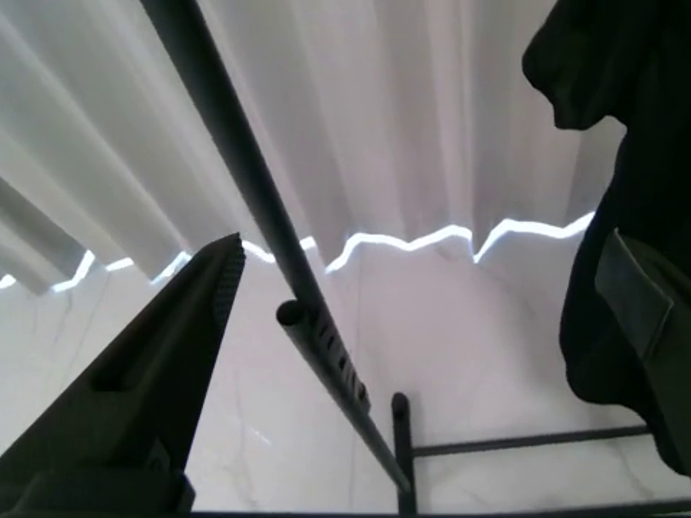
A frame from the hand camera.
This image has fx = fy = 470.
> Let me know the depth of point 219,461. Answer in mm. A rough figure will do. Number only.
1075
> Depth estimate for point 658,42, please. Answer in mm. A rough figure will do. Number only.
327
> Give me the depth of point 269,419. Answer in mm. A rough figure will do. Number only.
1105
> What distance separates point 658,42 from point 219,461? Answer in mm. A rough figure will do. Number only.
1098
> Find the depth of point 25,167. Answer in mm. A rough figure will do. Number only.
1143
